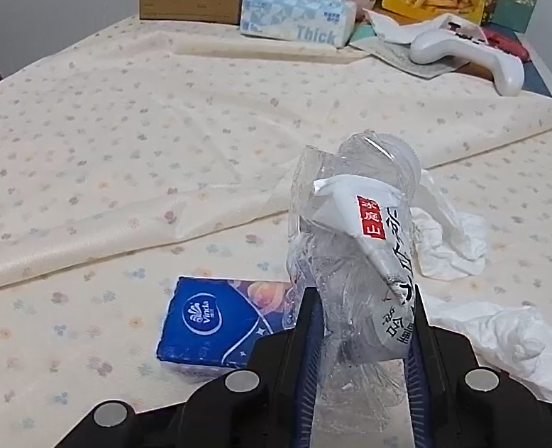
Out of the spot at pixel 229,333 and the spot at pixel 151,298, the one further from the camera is the spot at pixel 151,298.
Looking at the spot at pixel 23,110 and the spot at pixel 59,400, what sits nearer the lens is the spot at pixel 59,400.
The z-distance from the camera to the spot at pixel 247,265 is 26.0 centimeters.
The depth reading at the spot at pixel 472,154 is 36.1 centimeters.
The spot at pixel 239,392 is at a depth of 7.9 centimeters.
